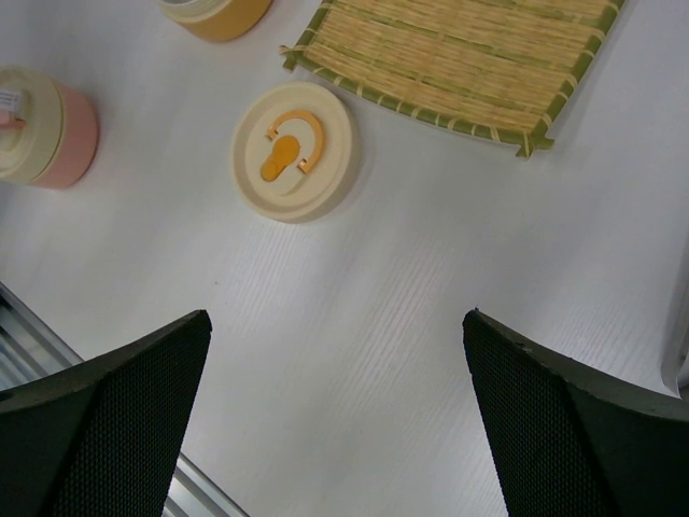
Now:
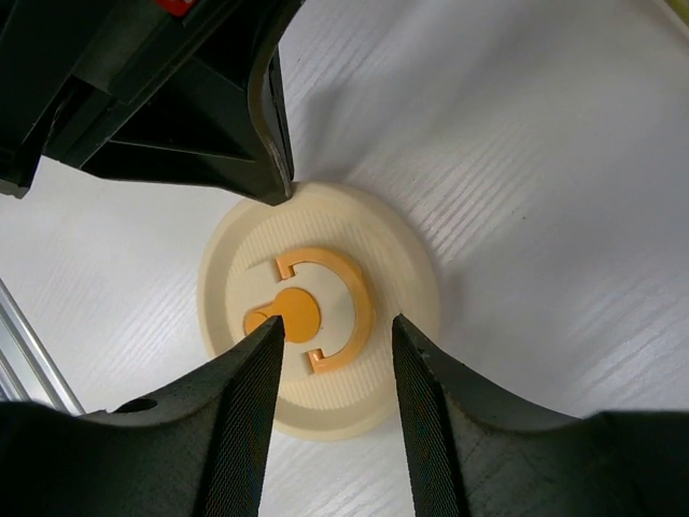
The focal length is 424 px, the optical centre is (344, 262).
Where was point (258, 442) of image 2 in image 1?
on the gripper
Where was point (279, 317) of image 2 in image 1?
on the gripper
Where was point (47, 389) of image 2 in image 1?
hidden
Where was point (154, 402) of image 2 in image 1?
on the gripper
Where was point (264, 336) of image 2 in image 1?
on the gripper
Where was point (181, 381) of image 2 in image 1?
on the gripper
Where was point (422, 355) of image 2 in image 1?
on the gripper
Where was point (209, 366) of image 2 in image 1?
on the gripper
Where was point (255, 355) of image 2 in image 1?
on the gripper
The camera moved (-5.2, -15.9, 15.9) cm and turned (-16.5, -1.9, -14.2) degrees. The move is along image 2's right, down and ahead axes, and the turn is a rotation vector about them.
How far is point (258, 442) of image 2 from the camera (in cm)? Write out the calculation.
In image 1: it moves with the camera, so can't triangulate
Depth by eye: about 10.4 cm
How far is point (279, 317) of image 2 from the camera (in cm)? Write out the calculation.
In image 1: it moves with the camera, so can't triangulate
Depth by eye: about 14.1 cm
